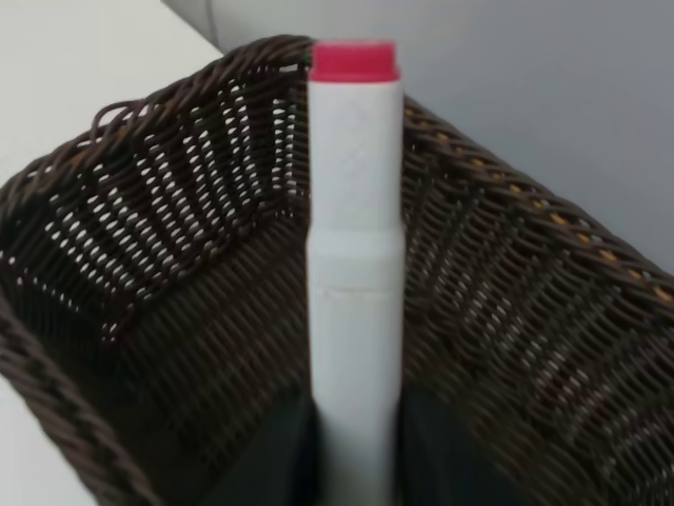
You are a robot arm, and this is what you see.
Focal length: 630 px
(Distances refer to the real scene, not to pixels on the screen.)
[request] What distance separates the spot at [371, 293] from the spot at [102, 291]? Reply in plain English.
[reply] 26.5 cm or so.
[request] How far away does the spot at [102, 291] sit from the point where this was shot? Reply in plain English.
[reply] Approximately 33.2 cm.
[request] What distance separates the spot at [437, 425] from the spot at [195, 167]? Reply in plain English.
[reply] Estimated: 26.9 cm.
[request] What's the z-distance of the spot at [195, 167] from the camera? Reply in plain English.
[reply] 34.1 cm or so.
